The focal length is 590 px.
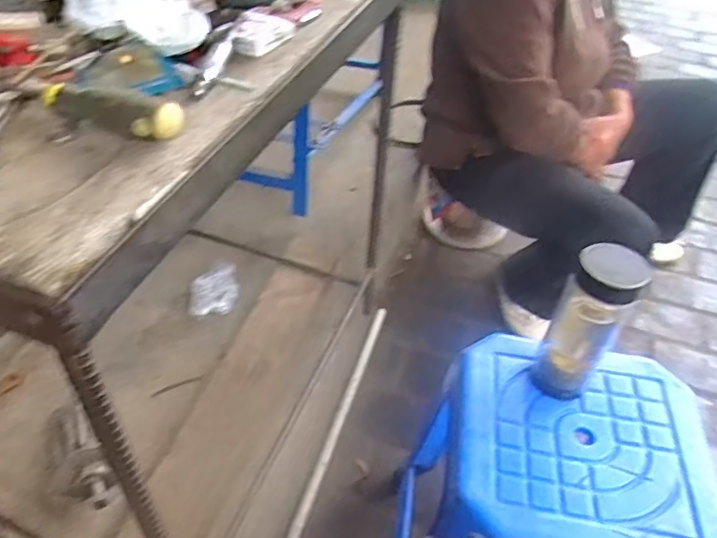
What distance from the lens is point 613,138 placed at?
1291mm

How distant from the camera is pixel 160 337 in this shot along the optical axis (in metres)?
1.092

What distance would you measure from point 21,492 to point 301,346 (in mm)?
481

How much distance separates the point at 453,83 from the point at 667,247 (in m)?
0.794

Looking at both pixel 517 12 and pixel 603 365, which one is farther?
pixel 517 12

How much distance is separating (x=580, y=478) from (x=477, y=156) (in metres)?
0.808

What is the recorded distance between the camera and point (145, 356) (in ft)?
3.486

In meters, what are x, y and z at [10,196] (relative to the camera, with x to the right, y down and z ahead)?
(-0.226, -0.047, 0.370)

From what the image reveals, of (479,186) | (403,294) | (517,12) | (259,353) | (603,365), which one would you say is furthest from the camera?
(403,294)

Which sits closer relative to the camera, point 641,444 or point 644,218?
point 641,444

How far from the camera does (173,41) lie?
491mm

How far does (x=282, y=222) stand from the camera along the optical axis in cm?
138.9

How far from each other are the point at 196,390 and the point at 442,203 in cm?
85.1

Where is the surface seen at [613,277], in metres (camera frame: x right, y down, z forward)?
(0.243, 0.008, 0.586)

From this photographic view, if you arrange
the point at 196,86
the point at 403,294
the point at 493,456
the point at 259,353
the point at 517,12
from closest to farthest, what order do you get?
1. the point at 196,86
2. the point at 493,456
3. the point at 259,353
4. the point at 517,12
5. the point at 403,294

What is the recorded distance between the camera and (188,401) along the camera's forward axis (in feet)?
3.268

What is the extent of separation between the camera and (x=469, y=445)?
26.84 inches

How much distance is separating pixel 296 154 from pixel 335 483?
66.2 cm

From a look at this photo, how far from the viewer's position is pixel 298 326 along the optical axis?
105.9cm

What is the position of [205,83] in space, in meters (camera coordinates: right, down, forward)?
(-0.125, -0.152, 0.478)

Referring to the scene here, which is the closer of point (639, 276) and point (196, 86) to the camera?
point (196, 86)

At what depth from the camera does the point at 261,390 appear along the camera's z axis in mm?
950

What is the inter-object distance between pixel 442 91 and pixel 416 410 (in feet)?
2.313
